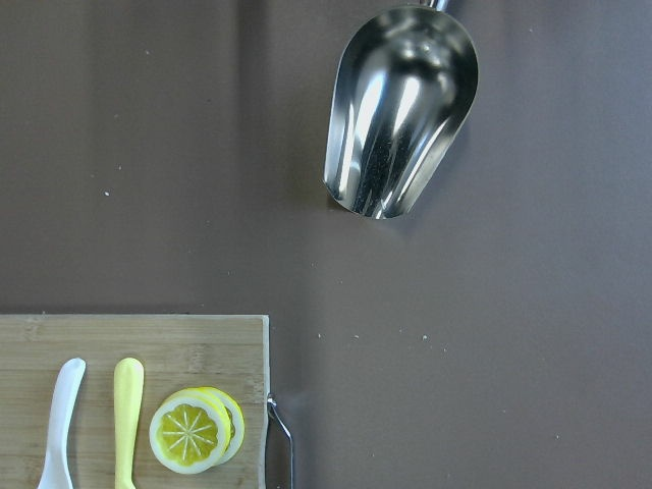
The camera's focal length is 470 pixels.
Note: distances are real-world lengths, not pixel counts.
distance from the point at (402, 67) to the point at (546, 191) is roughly 5.6 in
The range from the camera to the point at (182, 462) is 13.5 in.
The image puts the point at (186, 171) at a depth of 14.8 in.
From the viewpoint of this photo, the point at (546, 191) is 13.9 in away.
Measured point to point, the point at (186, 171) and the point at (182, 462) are 8.6 in apart.
